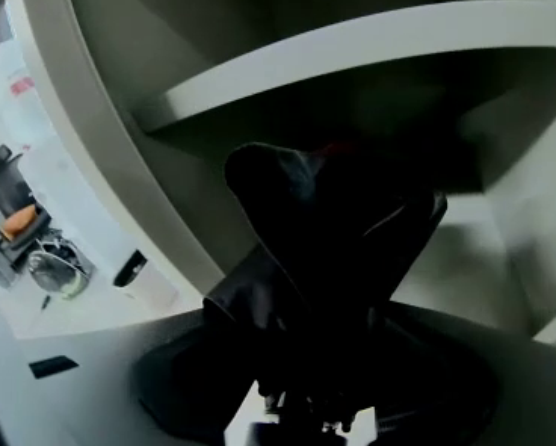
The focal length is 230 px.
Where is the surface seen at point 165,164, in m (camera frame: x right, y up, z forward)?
(-0.077, 0.038, 0.148)

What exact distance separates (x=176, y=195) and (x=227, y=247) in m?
0.065

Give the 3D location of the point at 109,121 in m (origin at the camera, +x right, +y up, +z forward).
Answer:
(-0.099, 0.054, 0.111)

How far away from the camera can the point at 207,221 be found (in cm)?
18.2

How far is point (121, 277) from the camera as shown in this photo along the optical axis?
0.945 meters

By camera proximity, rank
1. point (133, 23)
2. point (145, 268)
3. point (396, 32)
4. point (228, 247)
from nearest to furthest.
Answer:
point (396, 32) → point (133, 23) → point (228, 247) → point (145, 268)

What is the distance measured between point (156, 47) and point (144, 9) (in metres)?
0.029

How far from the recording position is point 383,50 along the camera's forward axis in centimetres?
6.7

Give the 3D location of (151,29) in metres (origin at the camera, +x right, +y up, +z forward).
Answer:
(-0.095, 0.129, 0.119)

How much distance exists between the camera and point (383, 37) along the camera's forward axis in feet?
0.209

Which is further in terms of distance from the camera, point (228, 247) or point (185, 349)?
point (228, 247)

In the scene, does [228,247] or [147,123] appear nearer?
[147,123]

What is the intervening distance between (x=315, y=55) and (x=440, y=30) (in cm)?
5.2

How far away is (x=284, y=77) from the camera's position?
8.9 centimetres

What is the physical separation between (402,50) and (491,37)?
0.038m

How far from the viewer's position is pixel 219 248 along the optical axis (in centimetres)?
19.3

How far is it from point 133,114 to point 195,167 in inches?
2.30

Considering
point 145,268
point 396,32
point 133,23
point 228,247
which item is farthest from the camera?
point 145,268

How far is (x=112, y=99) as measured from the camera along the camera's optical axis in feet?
0.365

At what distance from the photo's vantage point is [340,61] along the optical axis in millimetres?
76

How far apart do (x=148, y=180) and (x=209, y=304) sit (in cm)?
9.3

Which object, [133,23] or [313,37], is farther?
[133,23]

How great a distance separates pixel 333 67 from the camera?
79 mm
